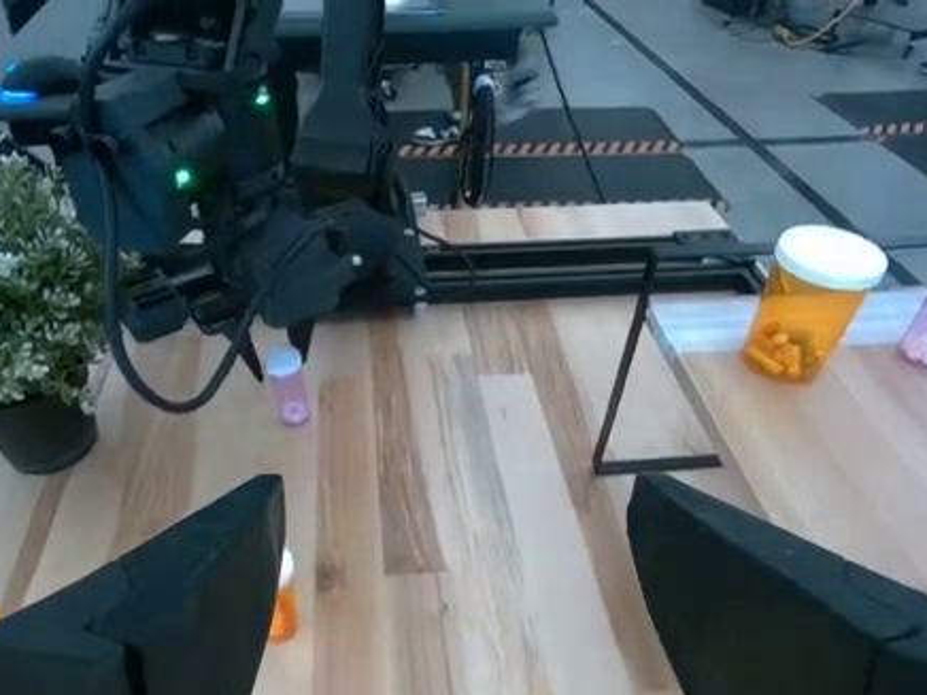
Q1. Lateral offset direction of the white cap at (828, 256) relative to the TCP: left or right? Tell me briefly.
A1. The white cap at (828, 256) lies to the gripper's right.

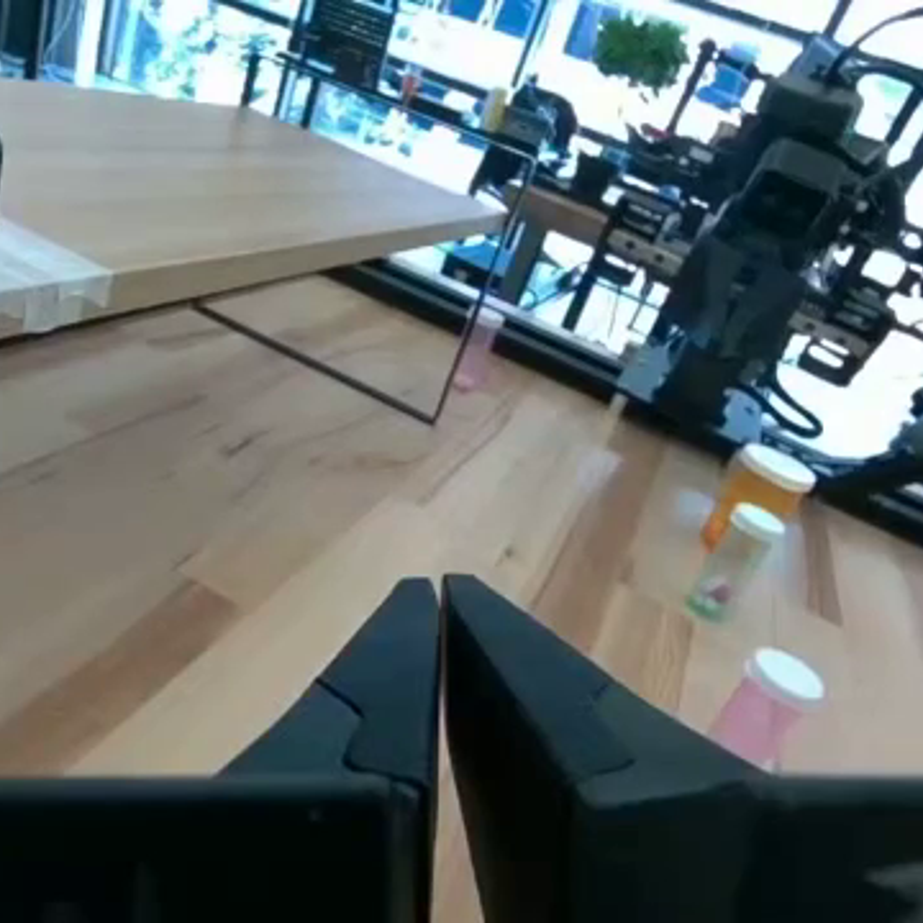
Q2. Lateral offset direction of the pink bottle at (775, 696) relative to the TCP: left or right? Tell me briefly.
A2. The pink bottle at (775, 696) lies to the gripper's right.

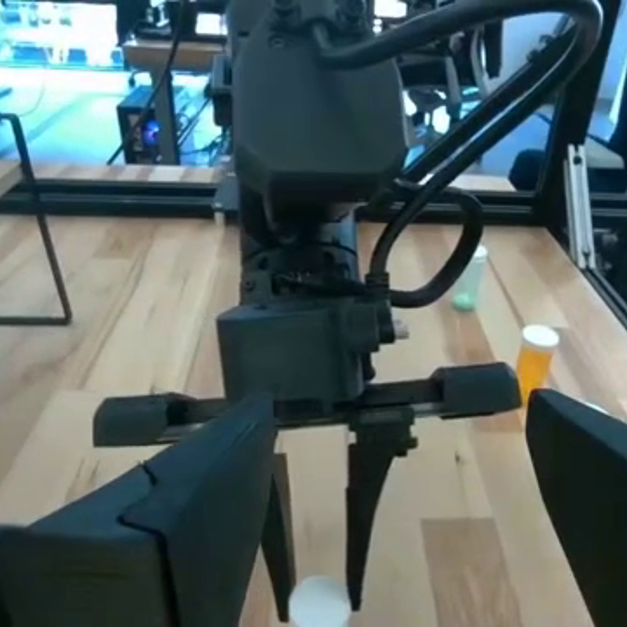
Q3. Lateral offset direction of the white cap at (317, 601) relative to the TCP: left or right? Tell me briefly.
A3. The white cap at (317, 601) lies to the gripper's left.

